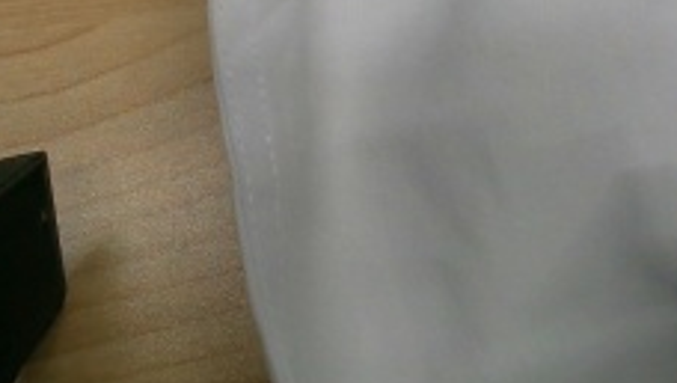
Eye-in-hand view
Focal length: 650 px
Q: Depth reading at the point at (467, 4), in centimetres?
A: About 11.9 cm.
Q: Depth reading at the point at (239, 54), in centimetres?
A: About 9.2 cm.
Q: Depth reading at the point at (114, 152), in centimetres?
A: About 10.5 cm.
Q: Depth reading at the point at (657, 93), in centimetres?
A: About 11.3 cm.
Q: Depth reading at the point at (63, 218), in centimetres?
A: About 10.1 cm.
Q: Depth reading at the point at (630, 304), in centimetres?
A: About 10.0 cm.
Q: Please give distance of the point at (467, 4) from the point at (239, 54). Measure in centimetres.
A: approx 5.0 cm
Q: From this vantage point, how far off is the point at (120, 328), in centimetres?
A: Looks like 9.5 cm.
